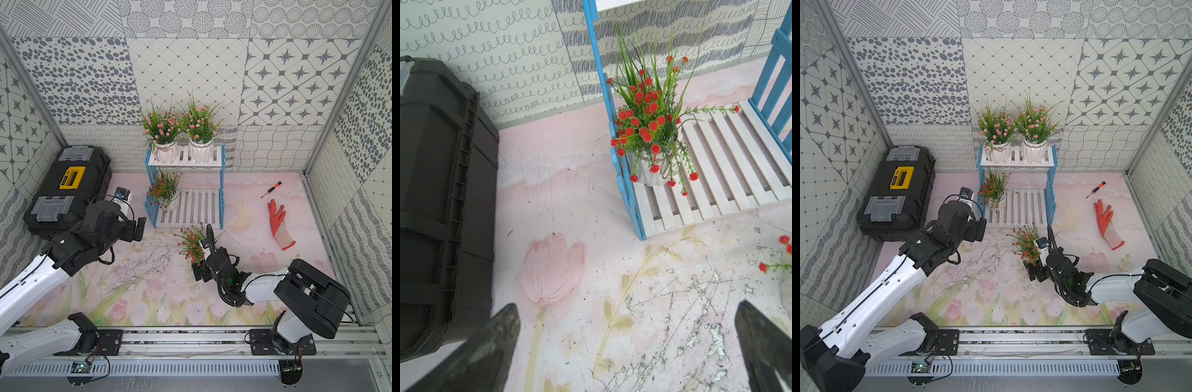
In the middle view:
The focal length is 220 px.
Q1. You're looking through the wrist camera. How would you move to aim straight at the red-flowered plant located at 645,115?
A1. 1.9 centimeters to the right and 4.8 centimeters up.

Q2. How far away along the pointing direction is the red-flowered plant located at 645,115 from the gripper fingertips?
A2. Around 19.2 centimeters to go.

